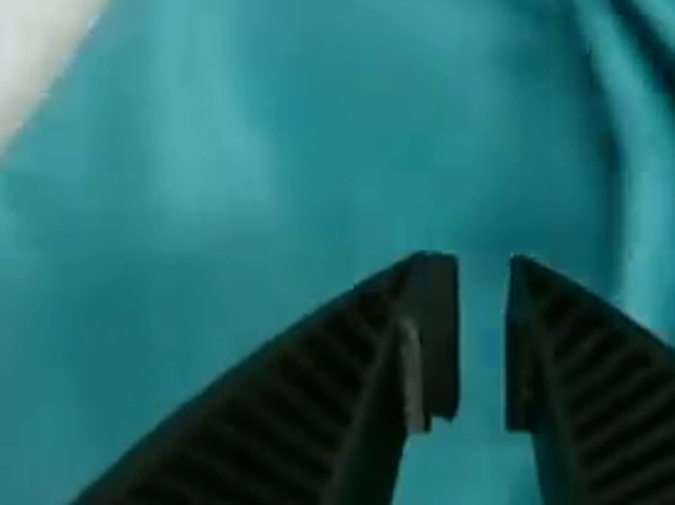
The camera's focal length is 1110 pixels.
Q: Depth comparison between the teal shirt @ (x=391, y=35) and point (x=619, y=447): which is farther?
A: The teal shirt @ (x=391, y=35).
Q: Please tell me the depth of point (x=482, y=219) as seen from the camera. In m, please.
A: Approx. 0.187 m.
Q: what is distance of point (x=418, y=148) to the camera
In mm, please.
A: Approx. 186 mm.
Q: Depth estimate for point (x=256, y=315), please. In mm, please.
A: Approx. 198 mm.
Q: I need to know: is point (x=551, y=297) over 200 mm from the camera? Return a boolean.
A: False
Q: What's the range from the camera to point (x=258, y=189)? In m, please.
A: Approx. 0.193 m.
